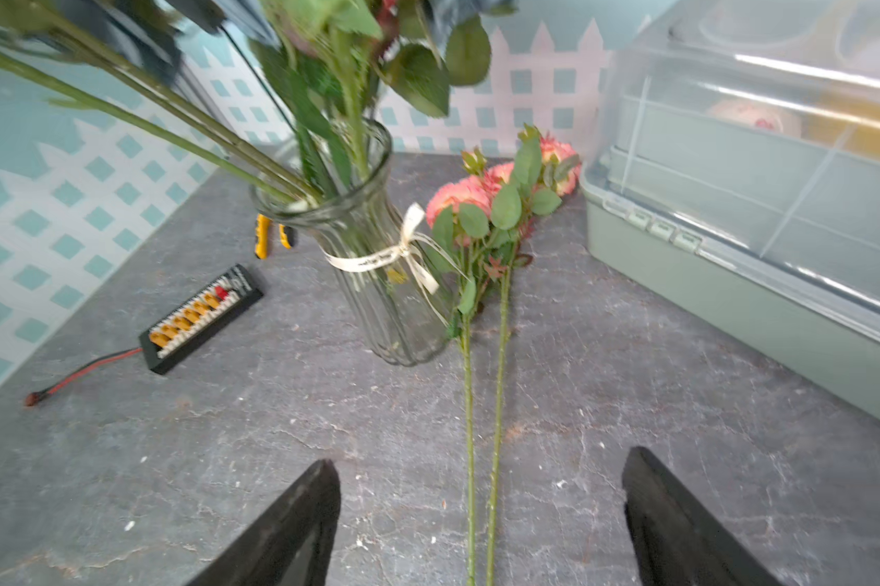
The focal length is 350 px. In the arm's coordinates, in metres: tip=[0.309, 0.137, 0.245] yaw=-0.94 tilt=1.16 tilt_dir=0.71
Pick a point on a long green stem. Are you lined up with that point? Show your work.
Long green stem: at (505, 282)
Where the gripper would land if it went straight down: (524, 558)
Offset right in the picture ≈ -0.002 m
Offset up in the picture ≈ 0.242 m
Picture right, in the arm's axes = (cos(yaw), sin(yaw)) = (cos(-0.94), sin(-0.94)) = (0.590, -0.808)
Picture up, in the arm's axes = (-sin(yaw), cos(yaw)) = (0.808, 0.590)
Move = offset right · picture right + offset up · picture up = -0.002 · (0.590, -0.808) + 0.242 · (0.808, 0.590) = (0.194, 0.144) m
Goal = tip + move = (0.309, 0.137) + (0.194, 0.144) = (0.503, 0.281) m
Distance to move = √(0.194² + 0.144²) = 0.242 m
Lined up (within 0.02 m)? 0.242 ≥ 0.02, so no
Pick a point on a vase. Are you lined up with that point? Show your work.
Vase: at (355, 223)
Where the gripper would land if it went straight down: (524, 558)
Offset right in the picture ≈ -0.093 m
Offset up in the picture ≈ 0.164 m
Picture right, in the arm's axes = (cos(yaw), sin(yaw)) = (cos(-0.94), sin(-0.94)) = (0.590, -0.808)
Picture up, in the arm's axes = (-sin(yaw), cos(yaw)) = (0.808, 0.590)
Move = offset right · picture right + offset up · picture up = -0.093 · (0.590, -0.808) + 0.164 · (0.808, 0.590) = (0.078, 0.172) m
Goal = tip + move = (0.309, 0.137) + (0.078, 0.172) = (0.387, 0.309) m
Distance to move = √(0.078² + 0.172²) = 0.189 m
Lined up (within 0.02 m)? 0.189 ≥ 0.02, so no
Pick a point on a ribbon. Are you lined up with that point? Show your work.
Ribbon: at (352, 265)
Where the gripper would land if it went straight down: (524, 558)
Offset right in the picture ≈ -0.109 m
Offset up in the picture ≈ 0.160 m
Picture right, in the arm's axes = (cos(yaw), sin(yaw)) = (cos(-0.94), sin(-0.94)) = (0.590, -0.808)
Picture up, in the arm's axes = (-sin(yaw), cos(yaw)) = (0.808, 0.590)
Move = offset right · picture right + offset up · picture up = -0.109 · (0.590, -0.808) + 0.160 · (0.808, 0.590) = (0.065, 0.182) m
Goal = tip + move = (0.309, 0.137) + (0.065, 0.182) = (0.374, 0.319) m
Distance to move = √(0.065² + 0.182²) = 0.193 m
Lined up (within 0.02 m)? 0.193 ≥ 0.02, so no
